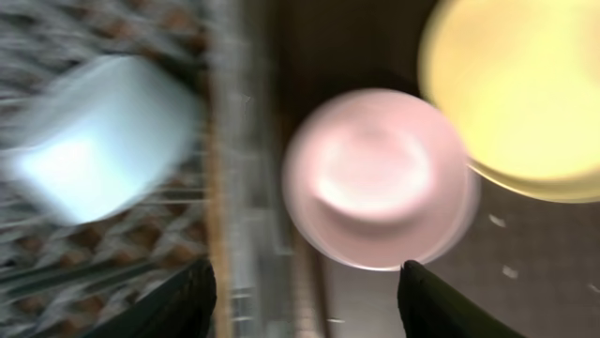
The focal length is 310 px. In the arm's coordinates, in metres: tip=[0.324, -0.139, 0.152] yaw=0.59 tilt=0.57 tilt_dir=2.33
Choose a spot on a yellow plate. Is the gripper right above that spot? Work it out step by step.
Yellow plate: pixel (509, 67)
Going straight down, the gripper lands at: (318, 237)
Offset right in the image: about 0.149 m
Offset up in the image: about 0.130 m
Image right, in the arm's axes = (cos(yaw), sin(yaw)) = (cos(0.59), sin(0.59)) = (0.831, 0.556)
Image up, in the arm's axes = (-sin(yaw), cos(yaw)) = (-0.556, 0.831)
Move = offset right * image right + offset up * image up = 0.149 * (0.831, 0.556) + 0.130 * (-0.556, 0.831) = (0.052, 0.191) m
Target = tip + move = (0.324, -0.139) + (0.052, 0.191) = (0.376, 0.052) m
Distance to move = sqrt(0.052^2 + 0.191^2) = 0.198 m
Lined up (within 0.02 m)? 0.198 >= 0.02, so no
